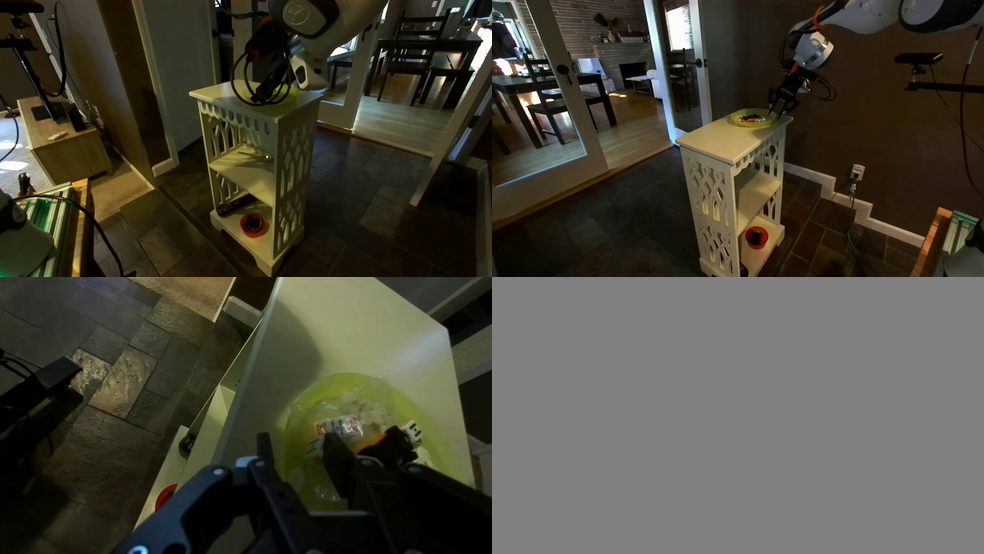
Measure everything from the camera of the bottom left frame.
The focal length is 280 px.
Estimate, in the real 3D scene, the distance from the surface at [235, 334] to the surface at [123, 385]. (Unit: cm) Approx. 50.6 cm.
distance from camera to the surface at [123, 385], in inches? Approx. 42.4 in.
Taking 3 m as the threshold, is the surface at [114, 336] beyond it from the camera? No.
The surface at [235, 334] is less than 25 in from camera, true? No.
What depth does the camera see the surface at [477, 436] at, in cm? Approx. 169.6 cm.
